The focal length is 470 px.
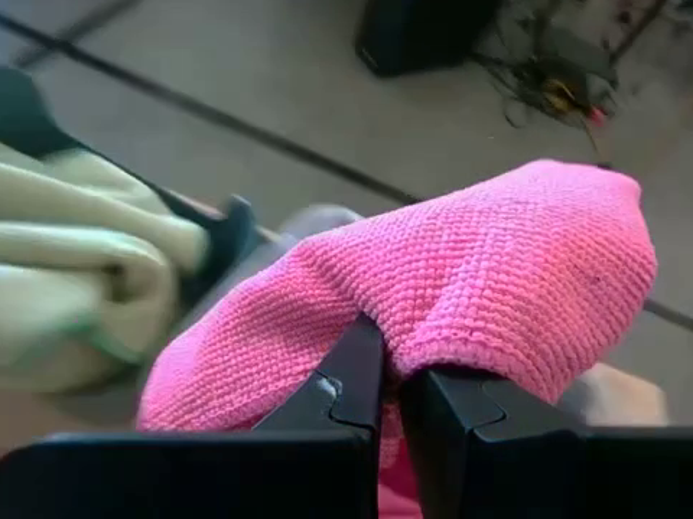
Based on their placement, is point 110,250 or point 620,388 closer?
point 110,250

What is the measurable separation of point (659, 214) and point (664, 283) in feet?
1.533

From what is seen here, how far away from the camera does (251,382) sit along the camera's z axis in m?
0.114

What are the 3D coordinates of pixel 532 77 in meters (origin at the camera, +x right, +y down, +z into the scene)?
(1.074, -1.058, 2.694)

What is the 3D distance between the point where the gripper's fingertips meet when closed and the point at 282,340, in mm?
29

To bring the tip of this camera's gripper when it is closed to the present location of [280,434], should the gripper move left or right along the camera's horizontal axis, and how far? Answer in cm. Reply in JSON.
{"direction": "left", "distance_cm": 1.7}

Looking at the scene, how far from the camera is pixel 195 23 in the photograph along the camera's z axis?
214.8 cm

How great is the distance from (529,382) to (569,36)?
3454 millimetres

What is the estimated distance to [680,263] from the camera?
6.915 feet

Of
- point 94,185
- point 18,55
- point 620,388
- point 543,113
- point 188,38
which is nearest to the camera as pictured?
point 94,185

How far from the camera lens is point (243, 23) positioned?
225.2cm

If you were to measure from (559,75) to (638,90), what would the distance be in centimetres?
51.1

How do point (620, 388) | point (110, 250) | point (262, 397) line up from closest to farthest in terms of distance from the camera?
point (262, 397)
point (110, 250)
point (620, 388)

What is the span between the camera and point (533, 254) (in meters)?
0.094

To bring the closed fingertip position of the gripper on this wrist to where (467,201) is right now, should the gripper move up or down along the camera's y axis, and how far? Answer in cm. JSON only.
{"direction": "up", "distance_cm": 3.1}

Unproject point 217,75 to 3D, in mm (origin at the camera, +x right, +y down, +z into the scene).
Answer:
(-544, -776, 1982)

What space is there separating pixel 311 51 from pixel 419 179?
2.905 ft

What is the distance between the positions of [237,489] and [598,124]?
3.060 m

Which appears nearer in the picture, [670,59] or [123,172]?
[123,172]

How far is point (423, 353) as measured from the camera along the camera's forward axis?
0.083 m

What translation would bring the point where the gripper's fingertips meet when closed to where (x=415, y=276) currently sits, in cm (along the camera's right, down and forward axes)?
(0.2, -1.4, -1.1)

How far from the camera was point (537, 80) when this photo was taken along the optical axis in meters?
2.686

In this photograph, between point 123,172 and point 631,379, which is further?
point 631,379

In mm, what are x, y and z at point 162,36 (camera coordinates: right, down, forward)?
(-799, -968, 2036)

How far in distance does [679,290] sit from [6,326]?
2.393 meters

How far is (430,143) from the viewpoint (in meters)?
2.111

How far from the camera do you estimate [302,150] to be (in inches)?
73.03
